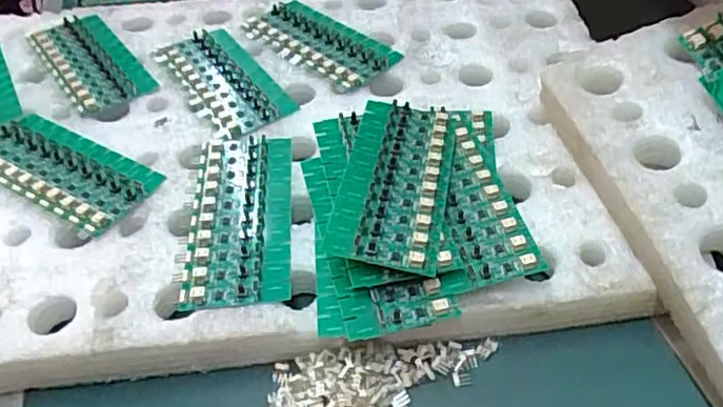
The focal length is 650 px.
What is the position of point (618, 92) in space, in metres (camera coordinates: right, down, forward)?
(0.167, -0.072, 0.413)

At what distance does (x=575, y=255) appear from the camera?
384 millimetres

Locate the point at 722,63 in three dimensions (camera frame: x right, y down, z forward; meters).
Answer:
(0.222, -0.086, 0.388)

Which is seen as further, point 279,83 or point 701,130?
point 279,83

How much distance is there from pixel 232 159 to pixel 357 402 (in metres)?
0.19

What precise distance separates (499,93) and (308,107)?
14.5cm

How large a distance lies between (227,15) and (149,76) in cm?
9.8

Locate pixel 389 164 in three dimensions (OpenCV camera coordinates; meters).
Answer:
(0.018, -0.024, 0.400)

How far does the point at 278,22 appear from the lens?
1.863 feet

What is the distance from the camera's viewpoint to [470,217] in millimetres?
391

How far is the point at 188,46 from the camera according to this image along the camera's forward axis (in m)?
0.55

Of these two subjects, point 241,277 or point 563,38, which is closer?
point 241,277

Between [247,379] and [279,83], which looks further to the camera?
[279,83]

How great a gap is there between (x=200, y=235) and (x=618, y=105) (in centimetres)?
27.5

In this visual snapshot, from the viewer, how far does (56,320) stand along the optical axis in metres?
0.38

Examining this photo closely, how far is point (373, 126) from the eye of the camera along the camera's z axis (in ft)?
1.40

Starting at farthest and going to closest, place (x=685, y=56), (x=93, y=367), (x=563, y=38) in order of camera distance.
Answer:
(x=563, y=38)
(x=685, y=56)
(x=93, y=367)

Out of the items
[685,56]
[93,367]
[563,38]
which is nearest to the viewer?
[93,367]

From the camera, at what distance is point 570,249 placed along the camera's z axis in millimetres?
387

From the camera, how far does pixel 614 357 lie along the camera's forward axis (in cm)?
37.0

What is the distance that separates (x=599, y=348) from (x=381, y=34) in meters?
0.32

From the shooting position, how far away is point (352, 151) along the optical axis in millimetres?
415

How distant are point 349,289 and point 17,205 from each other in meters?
0.24
